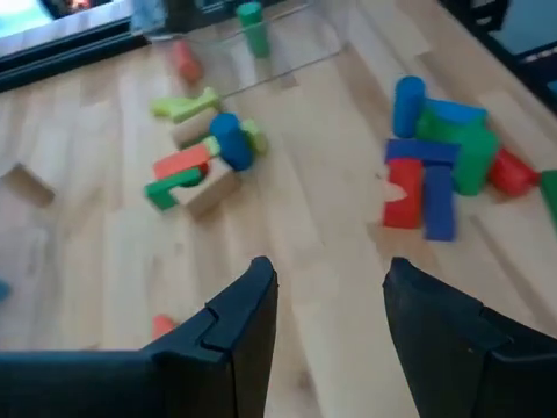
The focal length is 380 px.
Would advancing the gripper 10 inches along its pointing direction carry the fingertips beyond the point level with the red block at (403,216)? yes
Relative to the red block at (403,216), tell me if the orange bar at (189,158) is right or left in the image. left
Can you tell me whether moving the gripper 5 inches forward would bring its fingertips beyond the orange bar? no
